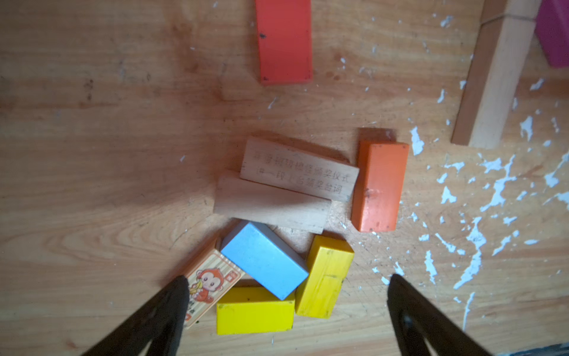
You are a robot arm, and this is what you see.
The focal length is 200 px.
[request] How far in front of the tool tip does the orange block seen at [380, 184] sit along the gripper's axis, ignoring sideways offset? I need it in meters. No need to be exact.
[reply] 0.06
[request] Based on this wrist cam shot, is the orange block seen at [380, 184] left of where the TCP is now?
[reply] Nope.
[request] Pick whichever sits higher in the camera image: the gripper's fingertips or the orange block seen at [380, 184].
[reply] The orange block seen at [380, 184].
